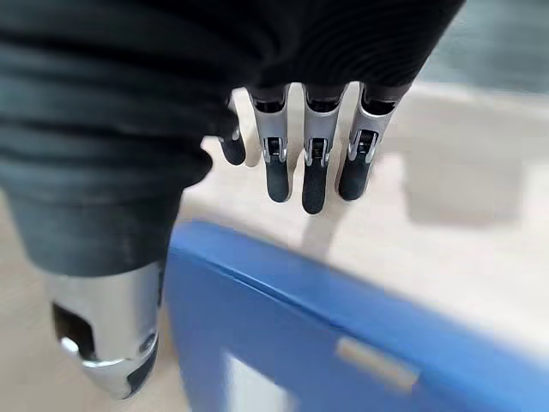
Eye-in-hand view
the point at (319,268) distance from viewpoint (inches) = 7
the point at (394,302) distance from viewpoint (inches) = 6
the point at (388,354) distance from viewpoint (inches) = 5
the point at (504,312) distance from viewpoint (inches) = 5
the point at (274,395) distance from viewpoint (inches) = 7
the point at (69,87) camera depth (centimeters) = 4
